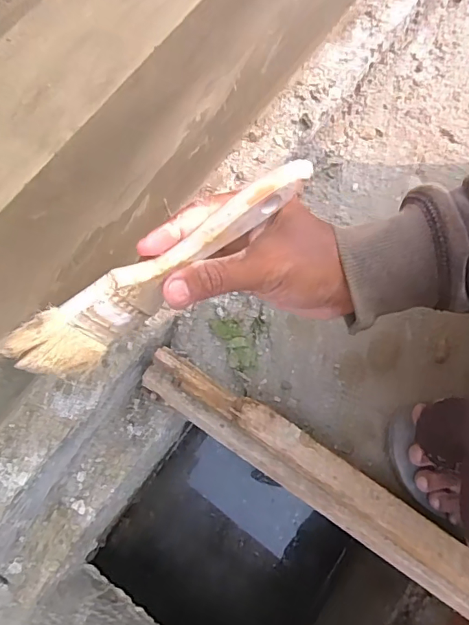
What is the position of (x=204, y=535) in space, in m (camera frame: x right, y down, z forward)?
(-0.060, 0.441, 0.967)

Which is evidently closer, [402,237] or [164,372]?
[402,237]

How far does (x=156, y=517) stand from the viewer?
0.962m

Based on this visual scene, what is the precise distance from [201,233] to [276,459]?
0.264 m

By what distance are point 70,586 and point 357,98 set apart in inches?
26.01

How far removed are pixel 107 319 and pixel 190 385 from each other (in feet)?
0.621

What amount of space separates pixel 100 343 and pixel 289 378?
0.249 m

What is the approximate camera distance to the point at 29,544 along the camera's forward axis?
0.500 m

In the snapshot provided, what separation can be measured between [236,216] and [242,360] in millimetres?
251

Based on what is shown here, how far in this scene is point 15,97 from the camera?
28.5 cm

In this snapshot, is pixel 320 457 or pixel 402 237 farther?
pixel 320 457

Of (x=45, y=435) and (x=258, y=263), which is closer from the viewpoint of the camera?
(x=258, y=263)

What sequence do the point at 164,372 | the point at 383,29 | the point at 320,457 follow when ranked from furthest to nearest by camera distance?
the point at 383,29, the point at 164,372, the point at 320,457

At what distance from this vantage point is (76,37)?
29.3cm

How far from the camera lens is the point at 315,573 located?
0.960 m

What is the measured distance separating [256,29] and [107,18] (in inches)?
5.58

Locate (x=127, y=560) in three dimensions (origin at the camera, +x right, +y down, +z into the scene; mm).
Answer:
(-193, 449, 886)

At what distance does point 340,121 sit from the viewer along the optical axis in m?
0.558

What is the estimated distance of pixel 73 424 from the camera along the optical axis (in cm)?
45.2

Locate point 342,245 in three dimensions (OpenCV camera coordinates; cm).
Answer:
(6.5, -4.0, 29.0)

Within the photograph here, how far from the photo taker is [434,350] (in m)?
0.511

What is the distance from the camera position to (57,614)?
503mm

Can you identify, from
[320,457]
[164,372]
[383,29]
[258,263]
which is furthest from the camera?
[383,29]
